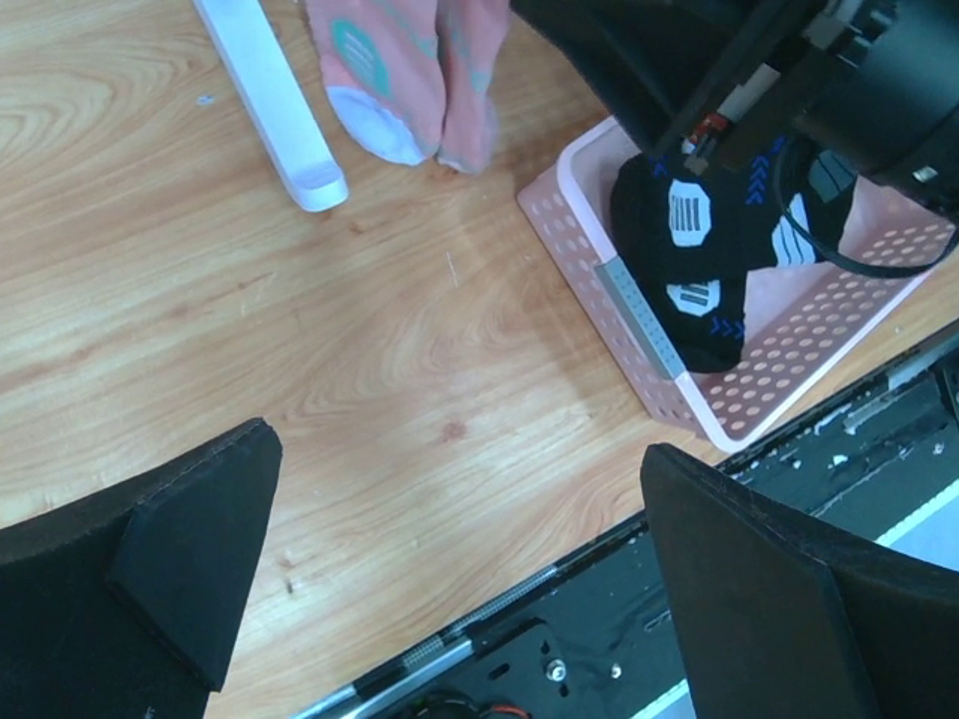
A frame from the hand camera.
Input: Is there more horizontal room between the pink basket at column 817, row 306 and the left edge of the photo than between it and the right edge?
Output: Yes.
Input: Measuring the gap starting at the pink sock at column 372, row 33 and ending at the gripper, which direction would the ruler point, from the camera's view, left or right?
Output: Right.
Input: If you stood beside the camera facing the same way as the lens, which side is the pink basket at column 817, row 306 on, right or left?
Output: Right.
